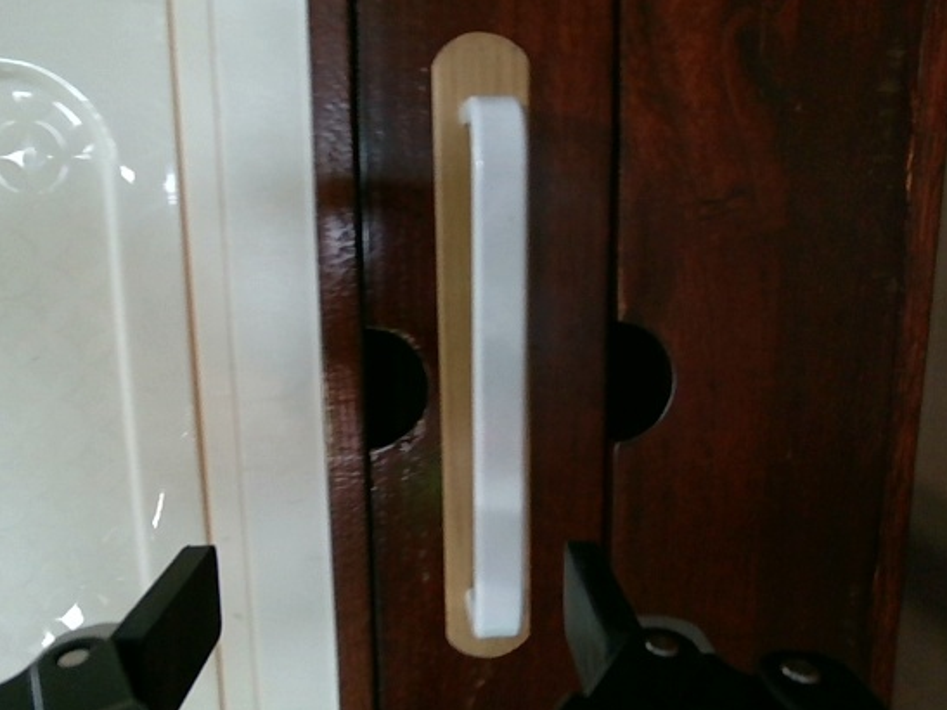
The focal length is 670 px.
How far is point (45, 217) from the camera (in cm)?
20.3
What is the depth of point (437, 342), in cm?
21.8
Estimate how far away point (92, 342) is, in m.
0.21
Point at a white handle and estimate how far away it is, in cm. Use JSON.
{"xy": [496, 120], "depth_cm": 17.7}
